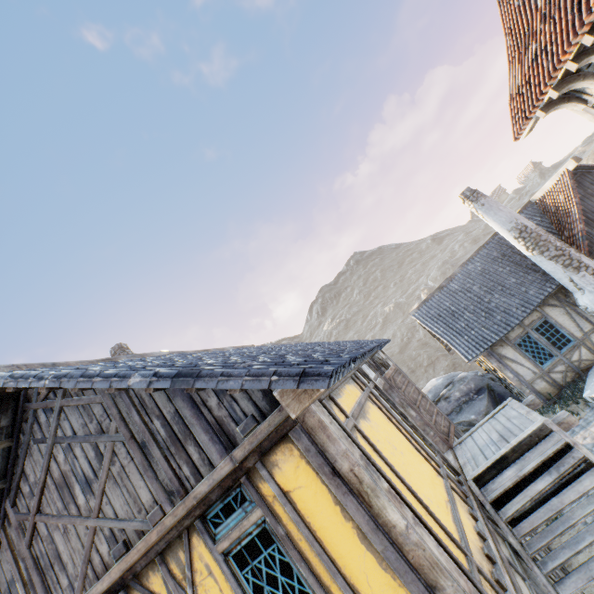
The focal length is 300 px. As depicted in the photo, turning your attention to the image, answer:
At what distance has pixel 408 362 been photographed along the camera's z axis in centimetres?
4703

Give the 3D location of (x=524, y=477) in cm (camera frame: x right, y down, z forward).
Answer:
(398, 316, 519)

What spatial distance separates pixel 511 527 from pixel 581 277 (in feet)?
31.5

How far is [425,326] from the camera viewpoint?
47.2 feet

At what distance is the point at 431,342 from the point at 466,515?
47.6m

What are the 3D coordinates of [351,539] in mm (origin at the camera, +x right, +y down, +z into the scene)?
(526, 2353, 2879)

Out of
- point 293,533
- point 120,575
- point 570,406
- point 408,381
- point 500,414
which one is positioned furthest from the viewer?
point 570,406

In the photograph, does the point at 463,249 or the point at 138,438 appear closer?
the point at 138,438

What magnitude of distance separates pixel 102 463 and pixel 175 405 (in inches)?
53.1

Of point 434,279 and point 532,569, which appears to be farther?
point 434,279

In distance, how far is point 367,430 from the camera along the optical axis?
3906 millimetres

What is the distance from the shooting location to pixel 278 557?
3.08 meters

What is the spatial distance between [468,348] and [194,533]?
1221 centimetres

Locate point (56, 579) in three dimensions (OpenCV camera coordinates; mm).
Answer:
(-2989, 3507, 3686)

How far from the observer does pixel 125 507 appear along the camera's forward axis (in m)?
3.47

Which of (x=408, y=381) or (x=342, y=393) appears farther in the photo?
(x=408, y=381)

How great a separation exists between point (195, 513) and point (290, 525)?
1141 millimetres

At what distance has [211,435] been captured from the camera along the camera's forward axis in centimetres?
317

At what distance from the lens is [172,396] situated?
3385 mm

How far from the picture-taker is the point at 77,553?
3623 mm

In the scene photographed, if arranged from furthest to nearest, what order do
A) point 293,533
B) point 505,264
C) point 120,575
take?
1. point 505,264
2. point 120,575
3. point 293,533

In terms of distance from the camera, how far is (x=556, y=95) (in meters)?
4.96

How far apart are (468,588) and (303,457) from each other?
179 cm
